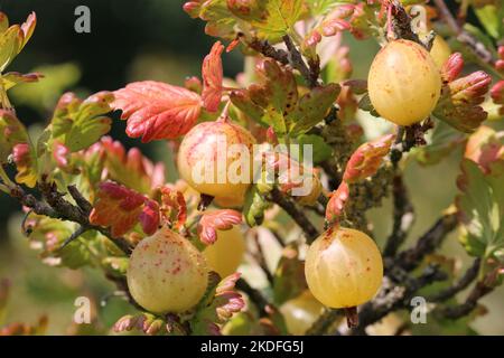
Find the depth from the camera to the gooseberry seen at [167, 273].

27.6 cm.

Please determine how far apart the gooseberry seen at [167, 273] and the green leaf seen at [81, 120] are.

4.0 cm.

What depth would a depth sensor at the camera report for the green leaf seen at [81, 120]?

28.0 cm.

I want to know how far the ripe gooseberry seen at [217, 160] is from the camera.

28.2 cm.

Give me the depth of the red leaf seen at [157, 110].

28.9 cm.

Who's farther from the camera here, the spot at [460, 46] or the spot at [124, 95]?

The spot at [460, 46].

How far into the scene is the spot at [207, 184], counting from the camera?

28.3 cm.

